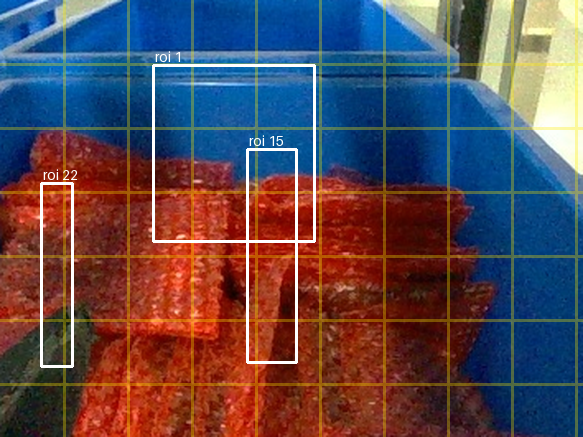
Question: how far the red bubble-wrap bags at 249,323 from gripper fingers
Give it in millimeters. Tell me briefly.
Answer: Looks like 236 millimetres.

